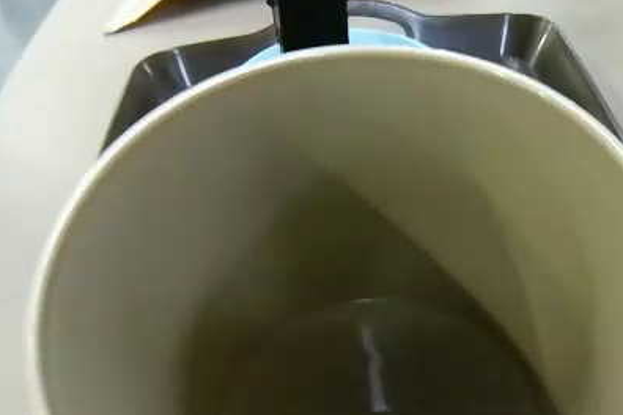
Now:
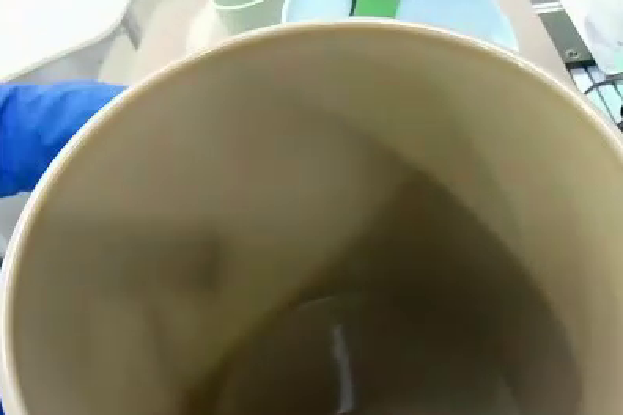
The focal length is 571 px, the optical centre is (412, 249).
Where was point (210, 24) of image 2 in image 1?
out of view
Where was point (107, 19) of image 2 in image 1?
out of view
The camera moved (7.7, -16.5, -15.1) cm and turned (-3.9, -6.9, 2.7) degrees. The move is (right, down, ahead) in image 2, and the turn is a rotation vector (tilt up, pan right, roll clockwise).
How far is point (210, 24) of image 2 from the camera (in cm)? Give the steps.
Match in image 1: out of view, so can't triangulate
Depth ≈ 79.0 cm
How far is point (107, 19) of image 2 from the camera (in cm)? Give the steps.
Match in image 1: out of view, so can't triangulate
Depth ≈ 94.0 cm
